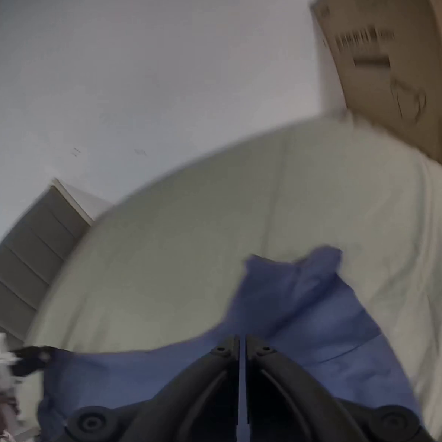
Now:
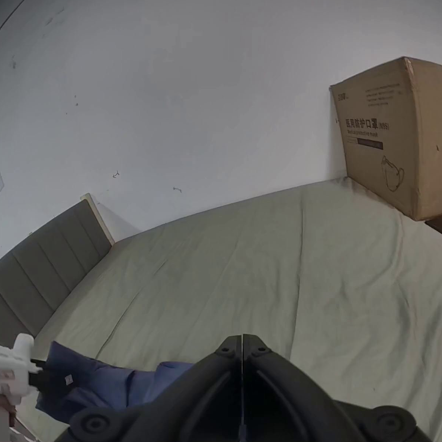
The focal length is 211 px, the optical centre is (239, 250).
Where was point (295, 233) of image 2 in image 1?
[267, 191]
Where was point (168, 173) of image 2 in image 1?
[127, 135]
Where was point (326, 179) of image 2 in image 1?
[319, 113]
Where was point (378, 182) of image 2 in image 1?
[388, 113]
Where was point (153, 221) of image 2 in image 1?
[124, 191]
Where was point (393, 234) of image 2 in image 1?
[417, 191]
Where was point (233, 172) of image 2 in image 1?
[200, 120]
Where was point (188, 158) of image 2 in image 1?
[145, 114]
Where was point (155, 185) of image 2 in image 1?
[117, 152]
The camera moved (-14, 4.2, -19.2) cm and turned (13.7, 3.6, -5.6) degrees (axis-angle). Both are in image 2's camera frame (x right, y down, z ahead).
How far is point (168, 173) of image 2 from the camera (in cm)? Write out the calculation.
In image 1: (127, 135)
Lens distortion: too large to triangulate
Depth: about 106.9 cm
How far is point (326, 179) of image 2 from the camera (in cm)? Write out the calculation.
In image 1: (319, 113)
Lens distortion: too large to triangulate
Depth: about 105.4 cm
